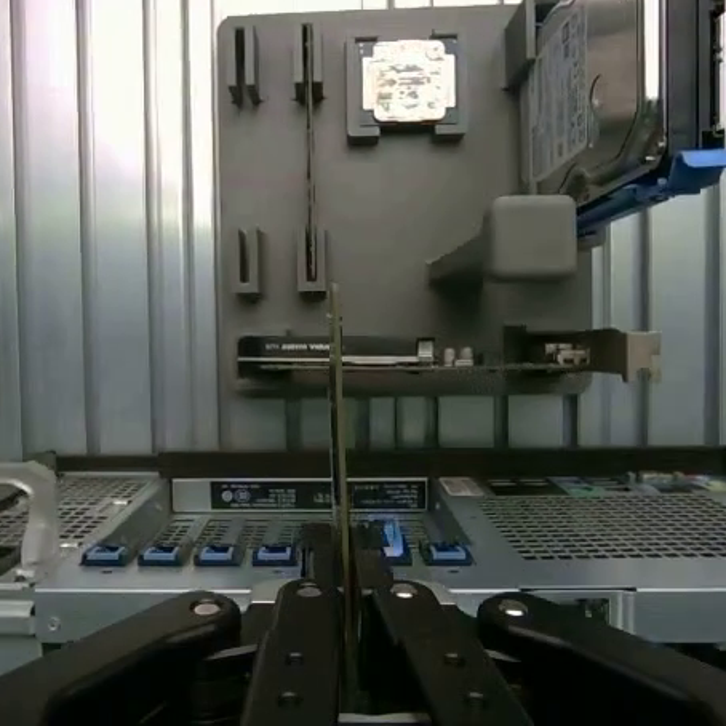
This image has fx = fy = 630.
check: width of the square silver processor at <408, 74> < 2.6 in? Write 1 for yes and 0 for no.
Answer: 1
